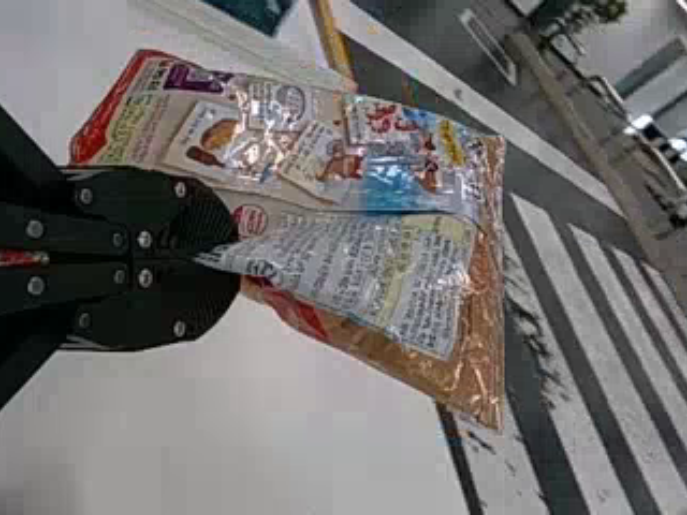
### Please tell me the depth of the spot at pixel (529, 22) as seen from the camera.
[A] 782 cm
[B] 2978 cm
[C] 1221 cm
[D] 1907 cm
A

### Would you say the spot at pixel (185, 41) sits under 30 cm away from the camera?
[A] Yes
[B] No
B

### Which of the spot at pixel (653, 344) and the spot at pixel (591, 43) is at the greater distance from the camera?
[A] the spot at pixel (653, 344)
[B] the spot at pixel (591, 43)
B

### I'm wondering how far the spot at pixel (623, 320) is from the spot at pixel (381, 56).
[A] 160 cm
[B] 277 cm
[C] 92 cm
B

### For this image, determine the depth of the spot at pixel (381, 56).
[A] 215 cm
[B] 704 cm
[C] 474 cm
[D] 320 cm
D

